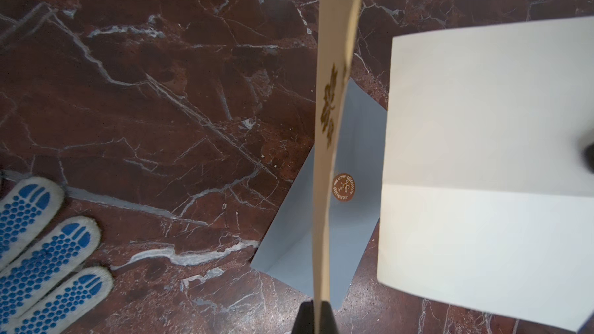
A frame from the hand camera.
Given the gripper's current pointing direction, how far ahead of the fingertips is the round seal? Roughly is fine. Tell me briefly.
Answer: About 16 centimeters along the axis.
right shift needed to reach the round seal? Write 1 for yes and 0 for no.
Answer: 1
